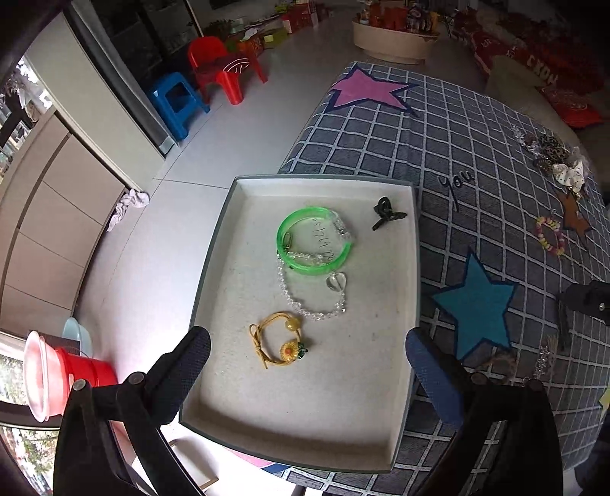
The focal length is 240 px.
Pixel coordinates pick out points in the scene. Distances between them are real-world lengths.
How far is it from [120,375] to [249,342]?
3.719ft

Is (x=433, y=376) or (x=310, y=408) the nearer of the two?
(x=433, y=376)

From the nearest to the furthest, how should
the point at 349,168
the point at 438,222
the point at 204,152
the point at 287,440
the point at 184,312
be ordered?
the point at 287,440
the point at 438,222
the point at 349,168
the point at 184,312
the point at 204,152

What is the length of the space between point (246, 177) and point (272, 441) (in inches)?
11.47

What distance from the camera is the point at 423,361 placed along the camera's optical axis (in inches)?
3.32

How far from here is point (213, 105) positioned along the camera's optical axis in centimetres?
138.2

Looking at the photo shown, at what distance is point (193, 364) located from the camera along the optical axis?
8.4 centimetres

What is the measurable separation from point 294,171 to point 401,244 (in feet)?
0.547

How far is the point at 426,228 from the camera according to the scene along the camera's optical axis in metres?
0.242

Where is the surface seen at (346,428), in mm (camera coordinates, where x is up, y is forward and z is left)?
(-157, 178, -36)

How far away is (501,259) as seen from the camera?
0.704ft

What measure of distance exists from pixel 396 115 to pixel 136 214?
54.77 inches

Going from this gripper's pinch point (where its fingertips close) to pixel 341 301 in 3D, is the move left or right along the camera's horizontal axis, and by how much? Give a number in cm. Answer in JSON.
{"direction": "right", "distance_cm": 3.3}

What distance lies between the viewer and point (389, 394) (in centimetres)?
18.4

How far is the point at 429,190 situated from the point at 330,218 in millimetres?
136

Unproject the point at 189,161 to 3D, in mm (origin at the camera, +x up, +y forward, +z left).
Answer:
(581, 1165, 694)

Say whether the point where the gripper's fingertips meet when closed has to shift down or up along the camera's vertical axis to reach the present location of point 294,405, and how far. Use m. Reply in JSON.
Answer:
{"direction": "down", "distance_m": 0.103}

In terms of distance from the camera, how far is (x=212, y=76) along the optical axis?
1.108 meters

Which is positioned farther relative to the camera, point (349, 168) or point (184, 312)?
point (184, 312)

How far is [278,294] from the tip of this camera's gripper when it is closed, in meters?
0.108

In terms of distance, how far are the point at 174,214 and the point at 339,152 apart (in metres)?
1.028

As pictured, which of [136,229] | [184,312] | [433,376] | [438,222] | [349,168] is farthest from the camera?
[136,229]

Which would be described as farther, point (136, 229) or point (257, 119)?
point (257, 119)

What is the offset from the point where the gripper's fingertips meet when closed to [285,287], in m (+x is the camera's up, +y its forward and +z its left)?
(0.008, 0.106, 0.022)

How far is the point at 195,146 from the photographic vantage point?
1.212 m

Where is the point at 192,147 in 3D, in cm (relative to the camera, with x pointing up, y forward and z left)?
(69.9, 121.0, 71.2)

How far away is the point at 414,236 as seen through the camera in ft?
0.689
